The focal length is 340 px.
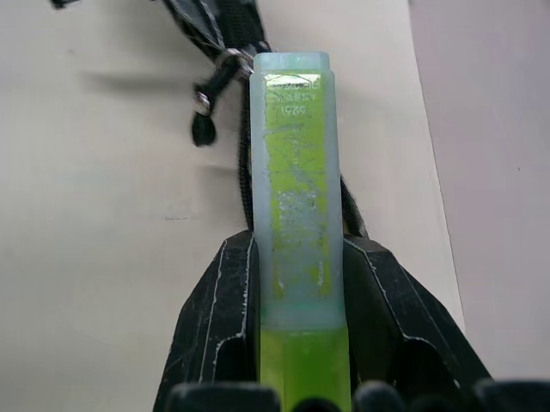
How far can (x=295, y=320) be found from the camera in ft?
0.285

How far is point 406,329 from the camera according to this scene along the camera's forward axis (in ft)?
0.197

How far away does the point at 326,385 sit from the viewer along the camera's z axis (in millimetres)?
86

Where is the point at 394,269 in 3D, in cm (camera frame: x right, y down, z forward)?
(2.7, 1.4, 7.4)

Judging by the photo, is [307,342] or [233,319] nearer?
[233,319]

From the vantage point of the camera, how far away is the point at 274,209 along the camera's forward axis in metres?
0.091

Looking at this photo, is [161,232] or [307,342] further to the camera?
[161,232]

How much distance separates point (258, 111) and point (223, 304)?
0.183ft

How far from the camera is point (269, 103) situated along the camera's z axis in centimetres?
9.5

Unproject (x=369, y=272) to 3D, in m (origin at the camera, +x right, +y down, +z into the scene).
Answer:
(0.021, 0.015, 0.074)

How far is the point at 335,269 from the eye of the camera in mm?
89

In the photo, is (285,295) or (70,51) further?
(70,51)

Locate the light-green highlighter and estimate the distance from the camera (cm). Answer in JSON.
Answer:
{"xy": [296, 171], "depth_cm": 9.2}

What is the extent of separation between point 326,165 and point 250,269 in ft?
0.120

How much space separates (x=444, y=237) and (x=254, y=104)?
23.8 centimetres

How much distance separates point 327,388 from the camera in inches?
3.38

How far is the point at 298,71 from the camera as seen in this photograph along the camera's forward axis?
0.315ft
